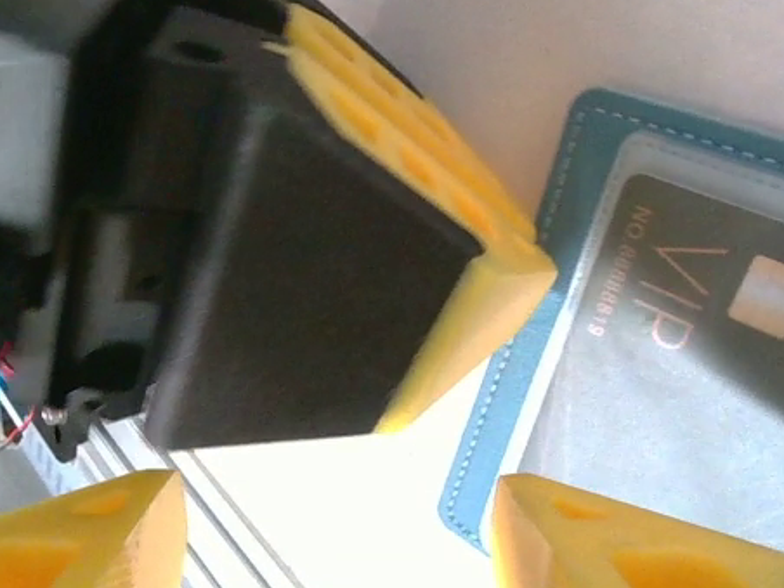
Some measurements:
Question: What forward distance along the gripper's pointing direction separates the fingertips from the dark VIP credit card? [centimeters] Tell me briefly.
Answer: Around 2.7 cm forward.

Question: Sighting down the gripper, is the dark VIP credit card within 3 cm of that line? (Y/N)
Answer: N

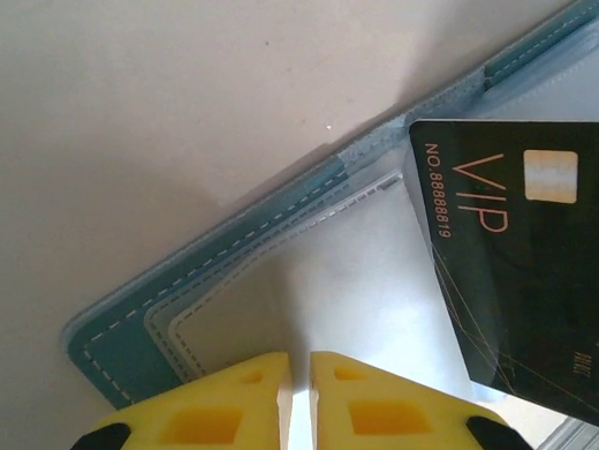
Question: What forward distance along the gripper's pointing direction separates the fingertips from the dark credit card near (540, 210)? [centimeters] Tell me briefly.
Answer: Around 0.6 cm forward.

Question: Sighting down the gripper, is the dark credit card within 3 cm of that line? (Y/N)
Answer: N

